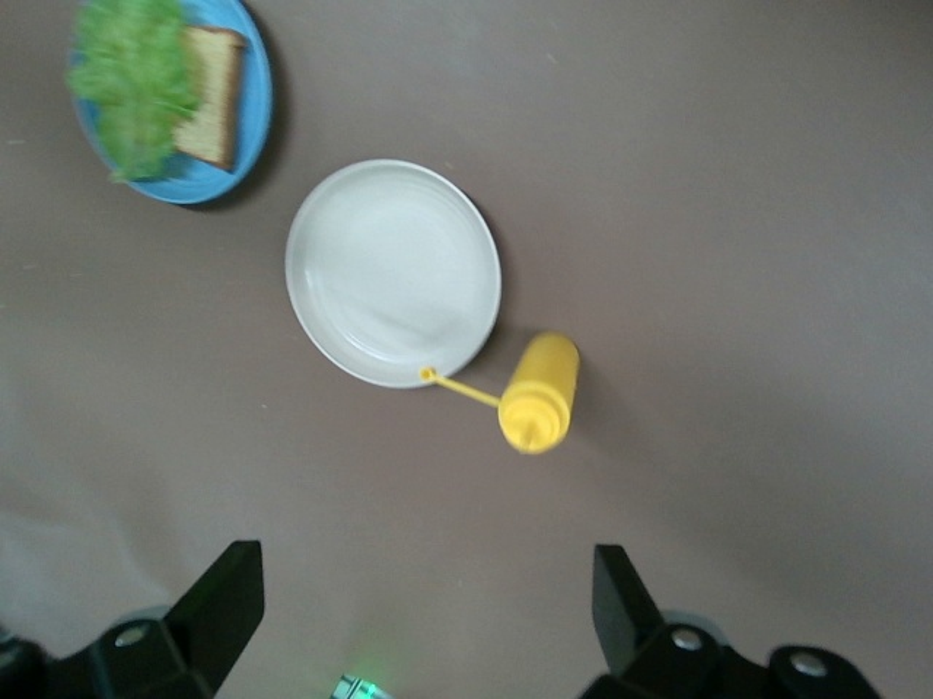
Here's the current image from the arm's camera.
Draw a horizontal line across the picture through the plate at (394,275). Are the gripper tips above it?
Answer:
No.
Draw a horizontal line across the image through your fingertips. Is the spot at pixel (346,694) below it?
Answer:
Yes.
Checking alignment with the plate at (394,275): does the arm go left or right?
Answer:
Easy: left.
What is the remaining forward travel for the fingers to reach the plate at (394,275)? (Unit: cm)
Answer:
36.0 centimetres ahead.
